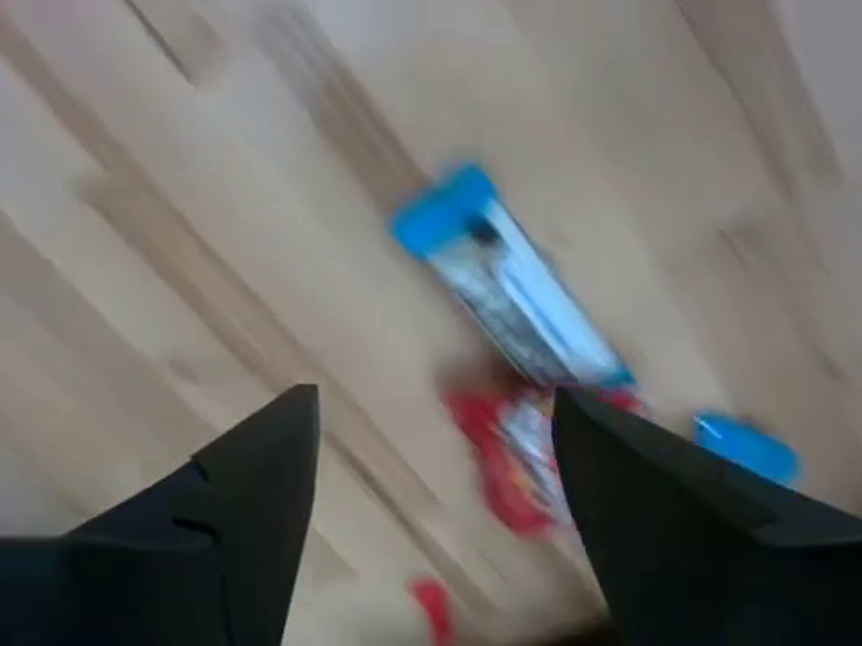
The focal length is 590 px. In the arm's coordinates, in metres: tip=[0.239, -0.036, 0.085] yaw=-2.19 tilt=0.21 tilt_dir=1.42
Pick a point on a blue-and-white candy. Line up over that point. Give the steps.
Blue-and-white candy: at (516, 296)
Spot straight below the gripper: (478, 265)
Error right in the picture ≈ 0.013 m
Error up in the picture ≈ -0.010 m
Picture right, in the arm's axes = (cos(yaw), sin(yaw)) = (cos(-2.19), sin(-2.19)) = (-0.580, -0.814)
Picture up, in the arm's axes = (-sin(yaw), cos(yaw)) = (0.814, -0.580)
Move = error right × picture right + error up × picture up = 0.013 × (-0.580, -0.814) + (-0.010) × (0.814, -0.580) = (-0.016, -0.005) m
Goal = tip + move = (0.239, -0.036) + (-0.016, -0.005) = (0.223, -0.041) m
Length of the move = √((-0.016)² + (-0.005)²) = 0.017 m
Lined up before moving (within 0.02 m)? 0.017 < 0.02, so yes
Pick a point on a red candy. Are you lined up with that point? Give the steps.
Red candy: at (516, 456)
Spot straight below the gripper: (478, 265)
Error right in the picture ≈ 0.018 m
Error up in the picture ≈ -0.070 m
Picture right, in the arm's axes = (cos(yaw), sin(yaw)) = (cos(-2.19), sin(-2.19)) = (-0.580, -0.814)
Picture up, in the arm's axes = (-sin(yaw), cos(yaw)) = (0.814, -0.580)
Move = error right × picture right + error up × picture up = 0.018 × (-0.580, -0.814) + (-0.070) × (0.814, -0.580) = (-0.067, 0.026) m
Goal = tip + move = (0.239, -0.036) + (-0.067, 0.026) = (0.172, -0.010) m
Length of the move = √((-0.067)² + 0.026²) = 0.072 m
Lined up (within 0.02 m)? 0.072 ≥ 0.02, so no
